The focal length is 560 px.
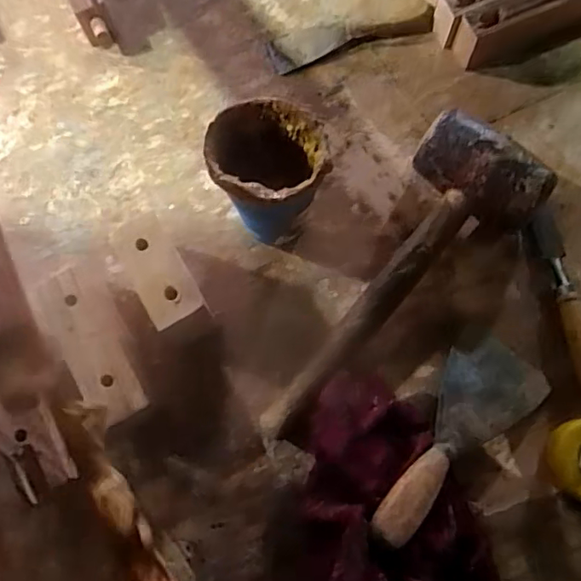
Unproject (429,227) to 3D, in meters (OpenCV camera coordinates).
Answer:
(0.116, -0.053, 0.468)

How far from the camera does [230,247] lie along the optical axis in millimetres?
514

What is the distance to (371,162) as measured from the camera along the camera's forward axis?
0.53m

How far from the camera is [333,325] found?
0.49 metres

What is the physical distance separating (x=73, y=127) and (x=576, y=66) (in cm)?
49.6

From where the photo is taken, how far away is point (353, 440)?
40.6 cm

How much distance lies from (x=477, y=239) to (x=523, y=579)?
28.0 cm

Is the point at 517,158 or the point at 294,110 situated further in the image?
the point at 517,158

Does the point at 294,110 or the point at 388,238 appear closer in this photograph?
the point at 294,110

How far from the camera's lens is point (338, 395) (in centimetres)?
42.7

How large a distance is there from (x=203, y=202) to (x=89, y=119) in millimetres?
145

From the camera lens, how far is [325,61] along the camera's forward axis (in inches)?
21.89

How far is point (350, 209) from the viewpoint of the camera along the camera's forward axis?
52.3cm

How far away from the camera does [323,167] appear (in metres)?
0.39

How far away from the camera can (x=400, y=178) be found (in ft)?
1.72

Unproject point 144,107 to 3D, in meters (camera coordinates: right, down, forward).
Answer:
(-0.143, -0.179, 0.550)

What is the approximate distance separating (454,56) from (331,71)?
123mm

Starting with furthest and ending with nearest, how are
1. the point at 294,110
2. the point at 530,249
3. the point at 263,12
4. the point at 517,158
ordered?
the point at 263,12 → the point at 530,249 → the point at 517,158 → the point at 294,110

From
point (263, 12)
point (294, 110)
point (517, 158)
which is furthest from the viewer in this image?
point (263, 12)

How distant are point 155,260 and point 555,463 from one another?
13.77 inches

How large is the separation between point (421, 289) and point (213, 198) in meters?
0.21

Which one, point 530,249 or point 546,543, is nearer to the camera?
point 546,543

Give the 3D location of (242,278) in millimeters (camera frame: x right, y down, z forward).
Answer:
(-44, -11, 508)
